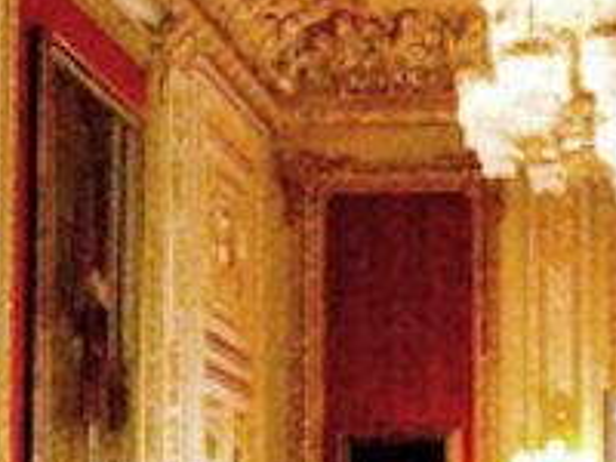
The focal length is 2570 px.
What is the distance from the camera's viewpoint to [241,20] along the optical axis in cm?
1248

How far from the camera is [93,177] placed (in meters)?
10.4

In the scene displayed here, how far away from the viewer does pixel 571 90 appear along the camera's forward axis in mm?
7730

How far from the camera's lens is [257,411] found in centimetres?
1317

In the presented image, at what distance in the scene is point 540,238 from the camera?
13597mm

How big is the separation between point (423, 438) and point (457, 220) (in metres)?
1.18

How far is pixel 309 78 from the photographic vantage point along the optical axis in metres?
13.8

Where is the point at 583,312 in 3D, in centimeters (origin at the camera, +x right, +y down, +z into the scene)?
(145, 43, 1350)

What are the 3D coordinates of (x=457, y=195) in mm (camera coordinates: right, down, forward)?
(800, -191, 13778)

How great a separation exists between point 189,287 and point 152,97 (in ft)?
3.01

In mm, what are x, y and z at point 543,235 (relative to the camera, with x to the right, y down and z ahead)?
(1246, 22, 13602)

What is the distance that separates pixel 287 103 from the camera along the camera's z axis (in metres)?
13.8

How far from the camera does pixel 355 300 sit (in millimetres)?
13851

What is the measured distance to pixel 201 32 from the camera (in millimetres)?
11888
